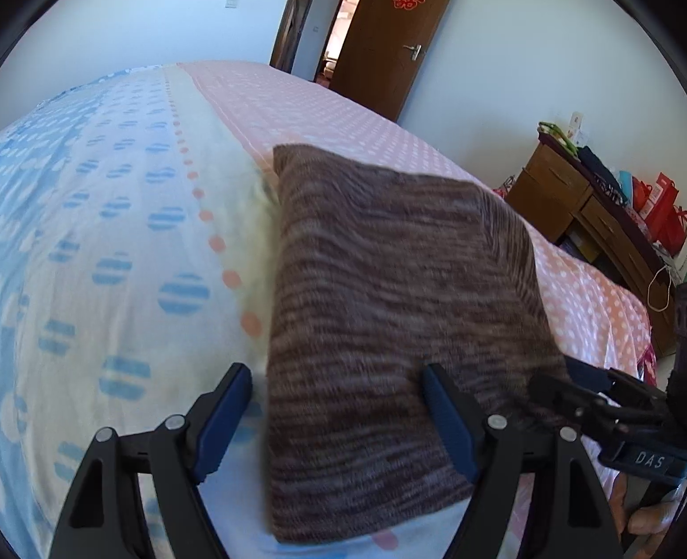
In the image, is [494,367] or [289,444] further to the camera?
[494,367]

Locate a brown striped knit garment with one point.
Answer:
[387,304]

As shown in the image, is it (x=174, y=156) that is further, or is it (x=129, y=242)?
(x=174, y=156)

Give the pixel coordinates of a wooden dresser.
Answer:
[577, 206]

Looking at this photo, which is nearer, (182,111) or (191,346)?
(191,346)

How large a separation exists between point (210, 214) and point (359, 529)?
0.687ft

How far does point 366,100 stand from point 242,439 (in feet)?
8.601

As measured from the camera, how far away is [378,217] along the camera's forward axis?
0.573ft

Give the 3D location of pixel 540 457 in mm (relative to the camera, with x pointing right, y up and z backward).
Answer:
(58, -49, -50)

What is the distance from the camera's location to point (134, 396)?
3.43 inches

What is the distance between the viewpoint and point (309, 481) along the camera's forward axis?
0.075 meters

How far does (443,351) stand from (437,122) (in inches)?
85.50

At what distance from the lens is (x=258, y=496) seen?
0.262 ft

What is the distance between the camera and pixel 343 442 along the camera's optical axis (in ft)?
0.265

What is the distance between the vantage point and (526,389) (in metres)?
0.117

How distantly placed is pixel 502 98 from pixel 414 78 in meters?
0.770

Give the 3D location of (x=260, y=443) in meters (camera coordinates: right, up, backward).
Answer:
(-0.034, -0.068, -0.094)

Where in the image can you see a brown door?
(387, 46)

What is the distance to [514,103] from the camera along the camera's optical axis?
48.76 inches

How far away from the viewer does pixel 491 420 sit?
67 mm
